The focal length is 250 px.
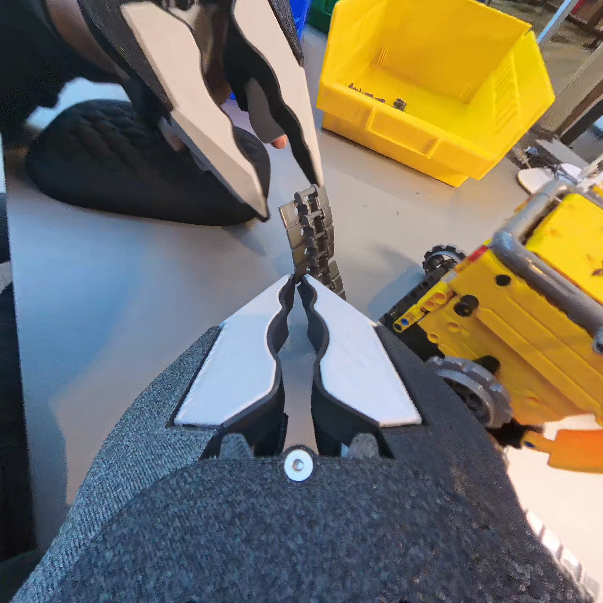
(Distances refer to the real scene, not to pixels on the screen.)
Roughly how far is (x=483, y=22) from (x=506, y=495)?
59.2 centimetres

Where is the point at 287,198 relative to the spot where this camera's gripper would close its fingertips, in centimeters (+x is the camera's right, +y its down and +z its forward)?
(-1.4, -8.6, 9.5)

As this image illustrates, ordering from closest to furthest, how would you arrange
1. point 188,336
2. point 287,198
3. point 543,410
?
point 543,410 < point 188,336 < point 287,198

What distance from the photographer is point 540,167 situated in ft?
1.239

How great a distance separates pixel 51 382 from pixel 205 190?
0.162 meters

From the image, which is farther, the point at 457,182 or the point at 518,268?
the point at 457,182

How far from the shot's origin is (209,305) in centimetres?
18.1

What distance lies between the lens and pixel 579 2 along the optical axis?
3622 millimetres

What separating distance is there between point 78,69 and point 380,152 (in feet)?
0.940

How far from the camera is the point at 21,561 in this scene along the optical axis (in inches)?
4.13

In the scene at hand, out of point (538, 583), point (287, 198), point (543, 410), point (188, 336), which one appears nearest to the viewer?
point (538, 583)

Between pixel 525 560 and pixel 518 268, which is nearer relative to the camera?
pixel 525 560

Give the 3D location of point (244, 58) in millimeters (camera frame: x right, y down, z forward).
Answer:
(-31, -134, 140)

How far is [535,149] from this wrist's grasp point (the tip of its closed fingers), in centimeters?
48.0

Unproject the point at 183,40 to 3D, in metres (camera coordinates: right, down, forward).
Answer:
(-0.055, -0.121, 0.117)

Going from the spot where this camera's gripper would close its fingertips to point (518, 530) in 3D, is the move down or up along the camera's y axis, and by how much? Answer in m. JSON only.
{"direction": "down", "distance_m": 0.056}

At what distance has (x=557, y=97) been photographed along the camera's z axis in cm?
174.5

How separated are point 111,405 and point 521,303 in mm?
204

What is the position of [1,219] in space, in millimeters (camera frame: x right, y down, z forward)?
(-288, -79, 242)

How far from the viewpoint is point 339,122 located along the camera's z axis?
0.298 metres

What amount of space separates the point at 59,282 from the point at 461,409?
0.229 meters

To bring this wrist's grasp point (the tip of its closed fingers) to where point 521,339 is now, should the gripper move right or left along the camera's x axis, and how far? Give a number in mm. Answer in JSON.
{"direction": "right", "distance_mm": 88}

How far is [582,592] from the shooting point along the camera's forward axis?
14.0cm

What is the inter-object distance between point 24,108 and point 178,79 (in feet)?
0.617

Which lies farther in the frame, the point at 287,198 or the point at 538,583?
the point at 287,198

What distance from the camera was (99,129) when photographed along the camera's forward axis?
0.212 meters

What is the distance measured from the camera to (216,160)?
13.0 cm
